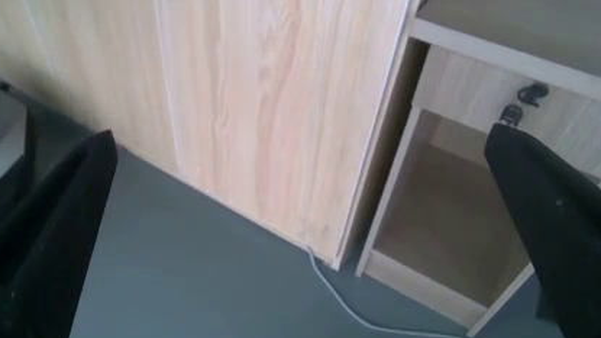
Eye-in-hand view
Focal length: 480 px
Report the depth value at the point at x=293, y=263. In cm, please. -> Roughly 104.5 cm.
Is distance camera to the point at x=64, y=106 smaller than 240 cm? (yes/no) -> yes
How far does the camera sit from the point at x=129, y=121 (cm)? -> Approximately 101.7 cm.
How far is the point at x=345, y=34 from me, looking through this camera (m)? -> About 0.646 m.
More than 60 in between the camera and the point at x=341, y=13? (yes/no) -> no
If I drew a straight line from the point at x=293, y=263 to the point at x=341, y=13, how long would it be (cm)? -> My estimate is 59.1 cm.
